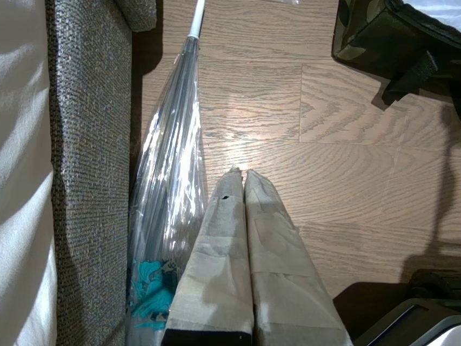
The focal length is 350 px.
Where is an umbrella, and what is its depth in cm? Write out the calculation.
Position in the image: (170, 178)
Endpoints: (135, 179), (206, 193)
Apparent size = sqrt((206 - 135)^2 + (193 - 179)^2) = 72 px
True size ≈ 11.4 cm
Depth = focal length * true size / apparent size = 350 * 11.4 / 72 = 55.4 cm
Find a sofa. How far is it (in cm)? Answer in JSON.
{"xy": [90, 162], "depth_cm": 32.4}
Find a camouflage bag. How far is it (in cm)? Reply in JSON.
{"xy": [365, 38], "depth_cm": 49.4}
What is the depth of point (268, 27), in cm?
58.6
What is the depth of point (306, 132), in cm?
58.7
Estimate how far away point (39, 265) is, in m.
0.240
